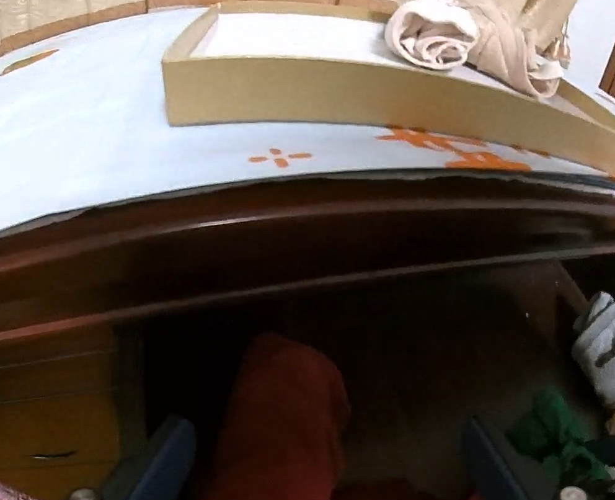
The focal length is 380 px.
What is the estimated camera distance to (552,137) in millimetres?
163

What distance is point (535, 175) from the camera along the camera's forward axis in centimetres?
14.3

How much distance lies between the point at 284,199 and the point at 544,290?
0.31 metres

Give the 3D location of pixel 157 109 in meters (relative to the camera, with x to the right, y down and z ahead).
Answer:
(-0.068, -0.066, 0.155)

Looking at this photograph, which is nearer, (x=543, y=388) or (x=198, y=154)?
(x=198, y=154)

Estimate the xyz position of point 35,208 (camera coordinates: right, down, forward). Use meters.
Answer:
(-0.086, -0.017, 0.098)

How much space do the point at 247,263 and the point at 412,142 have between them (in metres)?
0.08

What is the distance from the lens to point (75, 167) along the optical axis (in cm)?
11.7

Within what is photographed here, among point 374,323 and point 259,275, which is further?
point 374,323

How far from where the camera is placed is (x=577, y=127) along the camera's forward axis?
0.16 metres

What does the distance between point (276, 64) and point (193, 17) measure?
38.4cm

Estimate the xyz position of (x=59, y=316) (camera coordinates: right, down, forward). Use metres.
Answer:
(-0.094, 0.020, 0.119)

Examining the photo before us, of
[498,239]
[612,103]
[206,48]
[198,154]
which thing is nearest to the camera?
[198,154]

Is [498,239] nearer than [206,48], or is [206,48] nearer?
[498,239]

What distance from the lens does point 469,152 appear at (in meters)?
0.14

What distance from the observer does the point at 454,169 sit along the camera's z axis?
129mm

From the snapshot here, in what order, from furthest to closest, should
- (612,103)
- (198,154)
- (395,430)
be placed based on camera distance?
(612,103) > (395,430) > (198,154)

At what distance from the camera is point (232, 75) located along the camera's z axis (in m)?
0.13

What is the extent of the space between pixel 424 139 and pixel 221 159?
84 mm

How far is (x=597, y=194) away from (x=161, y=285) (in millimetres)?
206

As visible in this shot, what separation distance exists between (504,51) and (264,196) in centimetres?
28.8

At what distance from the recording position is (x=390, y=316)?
278 mm

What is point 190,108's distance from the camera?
139mm
